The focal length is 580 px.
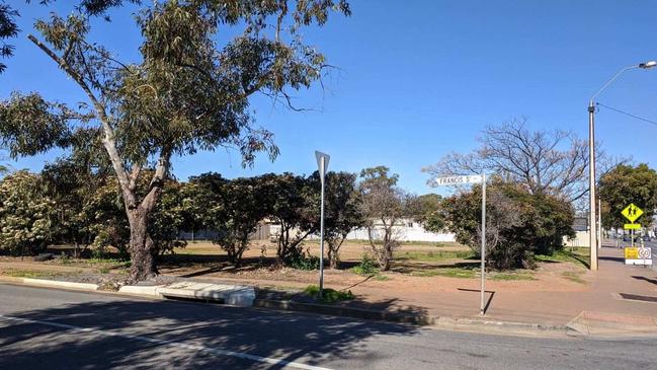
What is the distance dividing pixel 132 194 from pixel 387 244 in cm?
869

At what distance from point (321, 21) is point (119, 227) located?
41.0ft

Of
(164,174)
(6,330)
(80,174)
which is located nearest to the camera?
(6,330)

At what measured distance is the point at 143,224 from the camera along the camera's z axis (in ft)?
54.0

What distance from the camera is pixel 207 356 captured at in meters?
7.38

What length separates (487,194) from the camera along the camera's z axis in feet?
69.7

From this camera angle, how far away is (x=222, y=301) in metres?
13.8

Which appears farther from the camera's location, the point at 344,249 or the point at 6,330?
the point at 344,249

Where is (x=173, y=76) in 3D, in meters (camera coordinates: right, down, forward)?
(-3.57, -2.50, 13.31)

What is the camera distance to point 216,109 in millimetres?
15367

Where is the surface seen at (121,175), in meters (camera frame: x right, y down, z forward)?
(-5.83, -0.26, 16.31)

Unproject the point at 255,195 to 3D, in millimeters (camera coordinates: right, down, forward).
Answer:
(-2521, 350, 19969)

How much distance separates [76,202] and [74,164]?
17.2ft

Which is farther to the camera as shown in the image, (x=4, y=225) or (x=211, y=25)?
(x=4, y=225)

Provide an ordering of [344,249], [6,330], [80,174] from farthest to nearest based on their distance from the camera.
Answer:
[344,249] → [80,174] → [6,330]

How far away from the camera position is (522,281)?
18.4 metres

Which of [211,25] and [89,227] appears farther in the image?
[89,227]

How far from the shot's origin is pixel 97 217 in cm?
2167

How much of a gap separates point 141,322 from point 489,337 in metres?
5.95

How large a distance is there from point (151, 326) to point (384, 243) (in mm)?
11797

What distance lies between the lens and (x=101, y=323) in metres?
9.80

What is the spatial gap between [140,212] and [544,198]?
17180 millimetres

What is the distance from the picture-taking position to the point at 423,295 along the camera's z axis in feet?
47.8
